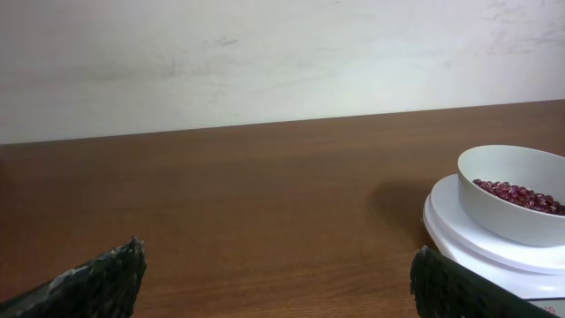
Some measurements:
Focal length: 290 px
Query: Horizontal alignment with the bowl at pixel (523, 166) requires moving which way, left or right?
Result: Right.
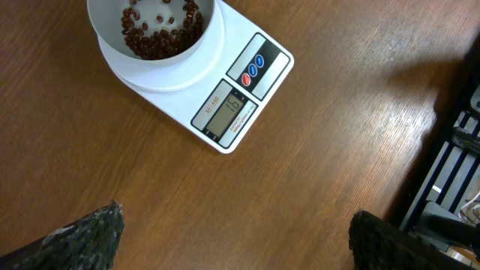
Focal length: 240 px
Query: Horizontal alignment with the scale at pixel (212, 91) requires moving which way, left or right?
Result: Left.
